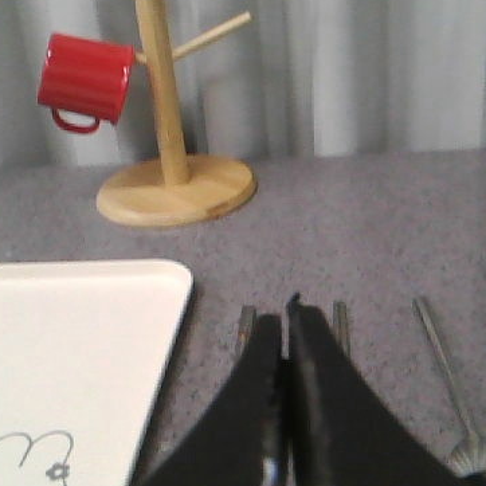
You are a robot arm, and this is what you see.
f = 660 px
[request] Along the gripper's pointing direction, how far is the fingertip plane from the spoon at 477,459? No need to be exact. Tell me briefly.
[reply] Around 6 in forward.
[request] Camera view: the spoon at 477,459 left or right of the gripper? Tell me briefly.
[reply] Right, judging by the image.
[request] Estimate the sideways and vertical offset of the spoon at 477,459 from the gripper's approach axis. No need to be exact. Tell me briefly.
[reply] You'd move 4 in right and 7 in down.
